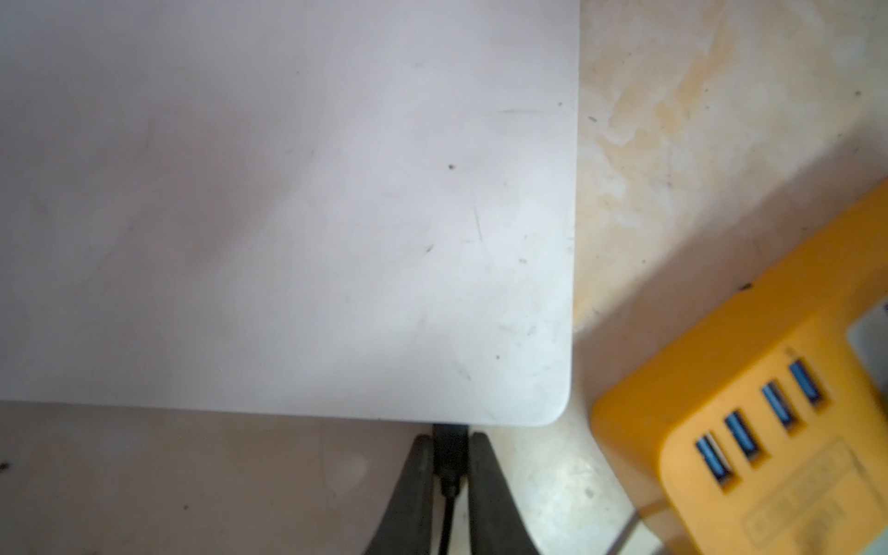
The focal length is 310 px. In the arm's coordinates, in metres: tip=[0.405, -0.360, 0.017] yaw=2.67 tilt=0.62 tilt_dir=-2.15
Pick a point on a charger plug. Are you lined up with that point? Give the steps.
Charger plug: at (450, 444)
Where the gripper would land, going straight down: (447, 450)
Offset right in the image ≈ 0.000 m
Offset up in the image ≈ 0.004 m
Image right, in the arm's axes = (cos(yaw), sin(yaw)) = (cos(2.67), sin(2.67)) = (-0.891, 0.454)
Image up, in the arm's axes = (-sin(yaw), cos(yaw)) = (-0.454, -0.891)
Move = offset right * image right + offset up * image up = 0.000 * (-0.891, 0.454) + 0.004 * (-0.454, -0.891) = (-0.002, -0.004) m
Goal = tip + move = (0.405, -0.360) + (-0.002, -0.004) = (0.403, -0.364) m
Distance to move = sqrt((-0.002)^2 + (-0.004)^2) = 0.004 m
Lined up (within 0.02 m)? 0.004 < 0.02, so yes
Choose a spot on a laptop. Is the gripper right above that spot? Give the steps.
Laptop: at (287, 202)
Where the gripper would land, going straight down: (447, 450)
Offset right in the image ≈ -0.047 m
Offset up in the image ≈ 0.068 m
Image right, in the arm's axes = (cos(yaw), sin(yaw)) = (cos(2.67), sin(2.67)) = (-0.891, 0.454)
Image up, in the arm's axes = (-sin(yaw), cos(yaw)) = (-0.454, -0.891)
Move = offset right * image right + offset up * image up = -0.047 * (-0.891, 0.454) + 0.068 * (-0.454, -0.891) = (0.011, -0.082) m
Goal = tip + move = (0.405, -0.360) + (0.011, -0.082) = (0.416, -0.442) m
Distance to move = sqrt(0.011^2 + (-0.082)^2) = 0.083 m
Lined up (within 0.02 m)? 0.083 >= 0.02, so no
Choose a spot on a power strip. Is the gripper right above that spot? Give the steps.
Power strip: at (749, 409)
Where the gripper would land, going straight down: (447, 450)
Offset right in the image ≈ 0.073 m
Offset up in the image ≈ 0.016 m
Image right, in the arm's axes = (cos(yaw), sin(yaw)) = (cos(2.67), sin(2.67)) = (-0.891, 0.454)
Image up, in the arm's axes = (-sin(yaw), cos(yaw)) = (-0.454, -0.891)
Move = offset right * image right + offset up * image up = 0.073 * (-0.891, 0.454) + 0.016 * (-0.454, -0.891) = (-0.072, 0.019) m
Goal = tip + move = (0.405, -0.360) + (-0.072, 0.019) = (0.333, -0.341) m
Distance to move = sqrt((-0.072)^2 + 0.019^2) = 0.074 m
Lined up (within 0.02 m)? 0.074 >= 0.02, so no
